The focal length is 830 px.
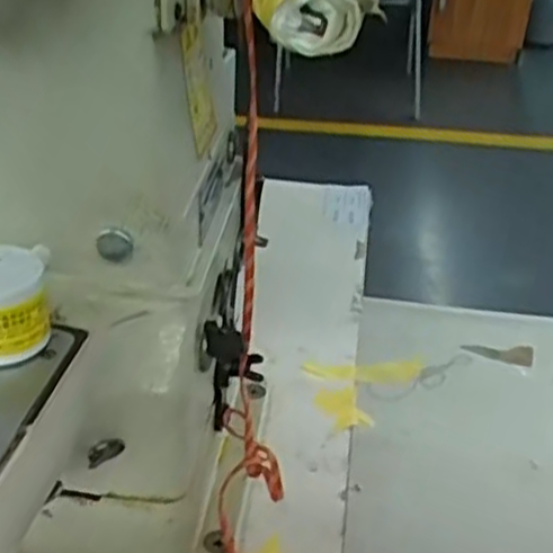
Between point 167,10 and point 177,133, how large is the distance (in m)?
0.061

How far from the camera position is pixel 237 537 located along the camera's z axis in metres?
0.424

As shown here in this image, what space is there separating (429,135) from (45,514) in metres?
2.170

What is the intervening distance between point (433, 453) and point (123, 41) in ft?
1.954

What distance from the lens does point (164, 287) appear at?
337 millimetres

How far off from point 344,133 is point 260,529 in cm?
203.1

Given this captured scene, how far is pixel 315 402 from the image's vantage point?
1.731ft

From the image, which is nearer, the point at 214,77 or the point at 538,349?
the point at 214,77

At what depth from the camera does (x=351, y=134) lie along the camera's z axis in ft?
7.801

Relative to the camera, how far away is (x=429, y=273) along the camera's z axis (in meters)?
2.398

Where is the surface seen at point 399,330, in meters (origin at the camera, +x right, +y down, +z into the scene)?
(0.144, 0.064, 0.967)

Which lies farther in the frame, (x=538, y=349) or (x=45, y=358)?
(x=538, y=349)

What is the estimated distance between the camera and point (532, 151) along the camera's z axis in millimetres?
2586

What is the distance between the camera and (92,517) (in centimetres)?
37.7

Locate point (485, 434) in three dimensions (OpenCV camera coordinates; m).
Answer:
(0.209, 0.157, 0.813)

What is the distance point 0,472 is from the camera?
26.0cm

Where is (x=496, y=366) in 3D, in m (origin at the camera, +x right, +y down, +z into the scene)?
(0.234, 0.096, 0.875)

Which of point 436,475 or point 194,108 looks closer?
point 194,108

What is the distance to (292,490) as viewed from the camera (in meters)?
0.464

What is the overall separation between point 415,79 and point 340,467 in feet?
7.942

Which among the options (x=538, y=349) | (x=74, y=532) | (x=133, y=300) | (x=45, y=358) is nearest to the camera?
(x=45, y=358)

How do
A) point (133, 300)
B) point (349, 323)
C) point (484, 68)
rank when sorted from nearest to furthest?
point (133, 300)
point (349, 323)
point (484, 68)

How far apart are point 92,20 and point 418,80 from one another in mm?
2599
